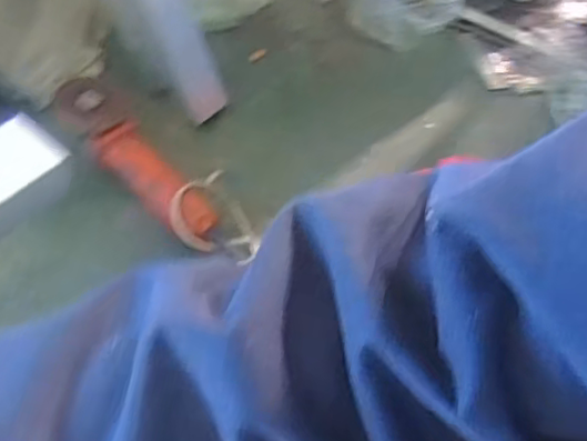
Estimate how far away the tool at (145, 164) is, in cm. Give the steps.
Edges: (64, 83), (210, 241)
True span parallel to the image plane ~ 28.3 cm
Span in pixels = sqrt((210 - 64)**2 + (241 - 83)**2) = 215 px
Focal length ~ 730 px
Depth = focal length * true span / span in pixels = 730 * 28.3 / 215 = 96.1 cm
